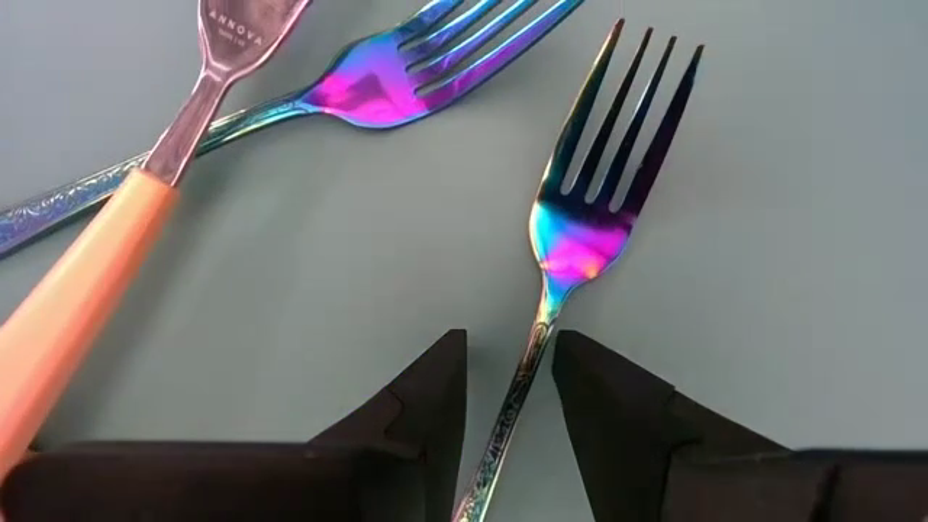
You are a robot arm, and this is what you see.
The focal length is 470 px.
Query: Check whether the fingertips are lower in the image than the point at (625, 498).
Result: No.
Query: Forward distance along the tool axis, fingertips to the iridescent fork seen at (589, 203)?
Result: Around 0.012 m to go.
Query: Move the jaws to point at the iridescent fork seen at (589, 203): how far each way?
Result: That's 0.018 m to the right and 0.031 m up.
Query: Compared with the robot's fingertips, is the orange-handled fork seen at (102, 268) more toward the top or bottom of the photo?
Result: The orange-handled fork seen at (102, 268) is nearer the top of the photo than the robot's fingertips.
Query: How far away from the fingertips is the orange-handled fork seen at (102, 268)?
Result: Around 0.093 m, I'd say.
